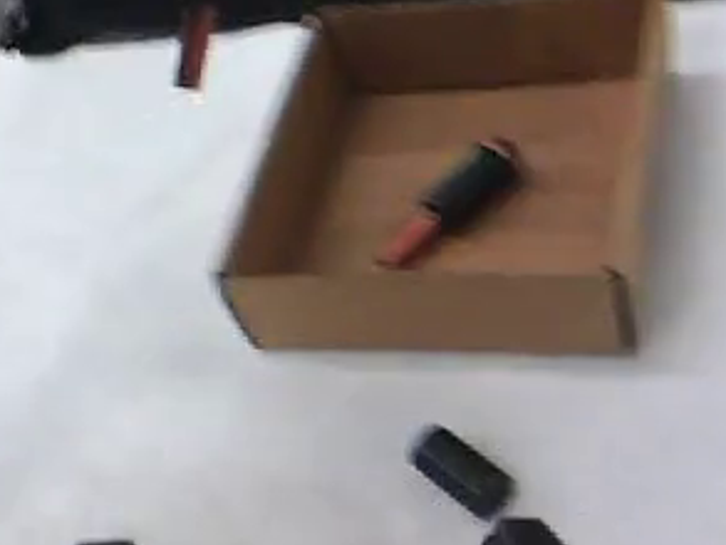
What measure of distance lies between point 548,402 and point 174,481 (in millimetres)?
127

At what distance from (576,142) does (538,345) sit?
3.69 inches

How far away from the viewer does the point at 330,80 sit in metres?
0.490

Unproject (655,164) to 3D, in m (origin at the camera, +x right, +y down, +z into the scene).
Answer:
(0.104, -0.038, 0.439)

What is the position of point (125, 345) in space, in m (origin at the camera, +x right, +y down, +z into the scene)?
(-0.088, 0.027, 0.445)

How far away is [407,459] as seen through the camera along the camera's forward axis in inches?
15.53

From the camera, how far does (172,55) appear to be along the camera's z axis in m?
0.533

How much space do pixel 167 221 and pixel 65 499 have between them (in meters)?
0.119

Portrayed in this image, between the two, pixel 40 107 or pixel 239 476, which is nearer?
pixel 239 476

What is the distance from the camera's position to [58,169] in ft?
1.663

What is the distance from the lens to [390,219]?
456 mm

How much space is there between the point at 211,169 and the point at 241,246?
6.9 cm

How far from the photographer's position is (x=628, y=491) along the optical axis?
0.373 metres

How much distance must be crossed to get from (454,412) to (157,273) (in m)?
0.133

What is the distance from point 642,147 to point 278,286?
0.136m

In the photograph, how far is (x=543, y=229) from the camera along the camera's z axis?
43.6cm

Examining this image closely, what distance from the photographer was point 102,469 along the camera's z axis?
41.6 centimetres

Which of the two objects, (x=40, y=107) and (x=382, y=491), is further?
(x=40, y=107)

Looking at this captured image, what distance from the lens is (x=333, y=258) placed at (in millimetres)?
449

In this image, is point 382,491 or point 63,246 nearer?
point 382,491

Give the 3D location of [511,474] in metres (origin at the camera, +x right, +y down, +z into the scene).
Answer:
(0.046, 0.063, 0.384)
